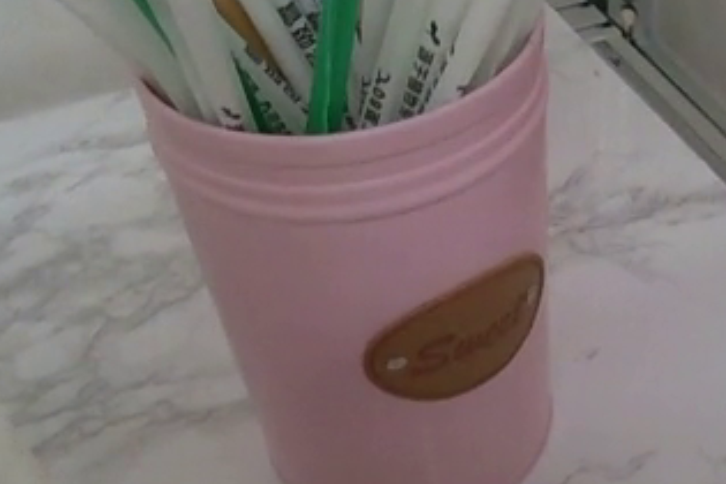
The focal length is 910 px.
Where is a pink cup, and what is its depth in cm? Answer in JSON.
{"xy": [369, 261], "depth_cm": 21.4}
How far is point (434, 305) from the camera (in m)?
0.230
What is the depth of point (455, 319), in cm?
23.6
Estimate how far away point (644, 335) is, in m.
0.355
